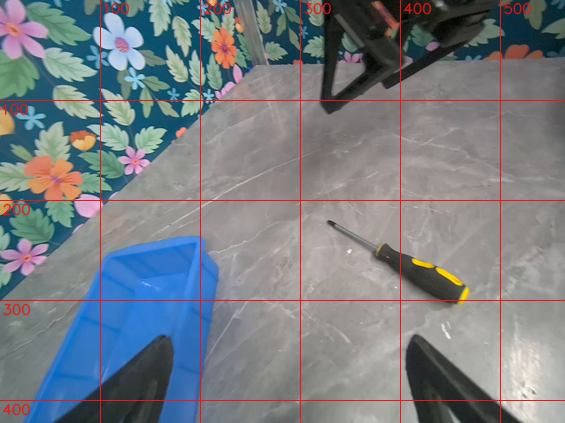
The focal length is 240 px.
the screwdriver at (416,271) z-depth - 230 mm.
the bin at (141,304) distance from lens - 314 mm.
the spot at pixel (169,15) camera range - 532 mm.
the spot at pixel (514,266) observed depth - 223 mm.
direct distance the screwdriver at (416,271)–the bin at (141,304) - 332 mm.
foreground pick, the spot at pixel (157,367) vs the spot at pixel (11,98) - The spot at pixel (157,367).
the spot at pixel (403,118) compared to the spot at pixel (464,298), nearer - The spot at pixel (464,298).
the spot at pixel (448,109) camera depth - 382 mm.
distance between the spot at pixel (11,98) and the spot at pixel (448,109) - 700 mm.
